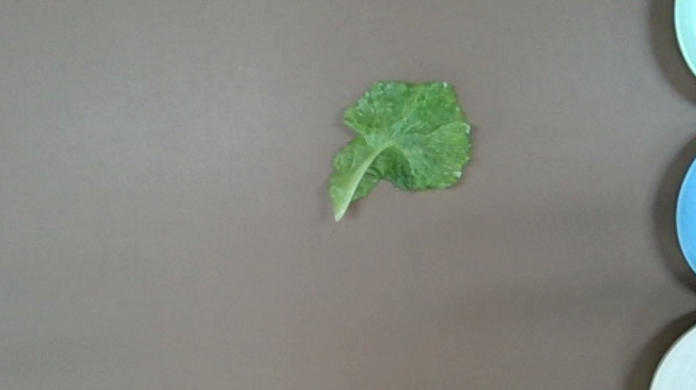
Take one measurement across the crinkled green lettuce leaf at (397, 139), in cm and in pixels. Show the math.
Real span ≈ 14.0 cm
Edges: (334, 159), (464, 118)
Span in the image = √((464 − 334)² + (159 − 118)²) = 136 px
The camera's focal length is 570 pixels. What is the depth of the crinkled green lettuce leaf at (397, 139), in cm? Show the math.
Depth = focal length × real span / span in the image = 570 × 14.0 / 136 = 58.7 cm
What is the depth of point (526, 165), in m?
0.59
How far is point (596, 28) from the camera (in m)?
0.56
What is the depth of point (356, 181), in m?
0.57
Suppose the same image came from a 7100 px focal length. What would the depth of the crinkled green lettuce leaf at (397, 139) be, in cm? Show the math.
Depth = focal length × real span / span in the image = 7100 × 14.0 / 136 = 730.9 cm
